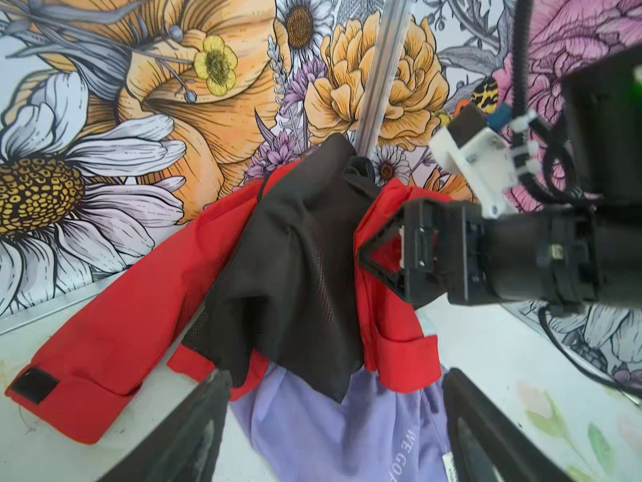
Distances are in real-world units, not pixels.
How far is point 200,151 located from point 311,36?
24.6 cm

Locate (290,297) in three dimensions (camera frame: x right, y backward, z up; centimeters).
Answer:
(-2.8, -25.4, -4.8)

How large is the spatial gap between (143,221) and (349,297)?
0.333 metres

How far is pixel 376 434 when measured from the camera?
0.890 feet

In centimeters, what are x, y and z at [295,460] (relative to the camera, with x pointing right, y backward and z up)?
(-2.4, -27.8, -20.3)

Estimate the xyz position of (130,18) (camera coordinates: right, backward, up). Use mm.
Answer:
(-195, -285, 215)

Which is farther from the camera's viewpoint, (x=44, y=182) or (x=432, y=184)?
(x=432, y=184)

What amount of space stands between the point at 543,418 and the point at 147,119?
61.7 cm

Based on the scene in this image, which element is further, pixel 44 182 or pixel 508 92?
pixel 508 92

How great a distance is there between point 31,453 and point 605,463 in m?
0.609

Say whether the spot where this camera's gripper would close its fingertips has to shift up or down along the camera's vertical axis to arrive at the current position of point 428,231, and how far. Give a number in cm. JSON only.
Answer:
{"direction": "up", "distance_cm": 5.4}

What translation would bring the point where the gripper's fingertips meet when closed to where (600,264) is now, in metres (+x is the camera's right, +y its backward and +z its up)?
(0.139, -0.035, 0.037)

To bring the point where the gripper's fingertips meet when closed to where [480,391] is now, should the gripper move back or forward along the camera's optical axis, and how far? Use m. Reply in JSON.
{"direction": "back", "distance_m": 0.018}

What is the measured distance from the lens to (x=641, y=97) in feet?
0.366

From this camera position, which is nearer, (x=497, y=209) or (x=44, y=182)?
(x=497, y=209)

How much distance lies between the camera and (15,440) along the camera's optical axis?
0.269 metres

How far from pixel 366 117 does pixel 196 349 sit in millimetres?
537

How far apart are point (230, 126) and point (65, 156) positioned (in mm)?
195

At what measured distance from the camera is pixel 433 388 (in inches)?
13.16

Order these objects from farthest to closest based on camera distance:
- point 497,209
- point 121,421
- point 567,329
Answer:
1. point 567,329
2. point 121,421
3. point 497,209

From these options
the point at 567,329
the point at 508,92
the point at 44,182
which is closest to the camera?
the point at 44,182

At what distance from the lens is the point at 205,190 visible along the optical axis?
17.76 inches

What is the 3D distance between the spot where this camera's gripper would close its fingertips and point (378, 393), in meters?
0.233

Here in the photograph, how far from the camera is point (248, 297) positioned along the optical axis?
264 millimetres

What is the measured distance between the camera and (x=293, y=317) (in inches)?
10.35

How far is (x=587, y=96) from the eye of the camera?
12.7 centimetres

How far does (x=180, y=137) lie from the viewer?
1.249 ft
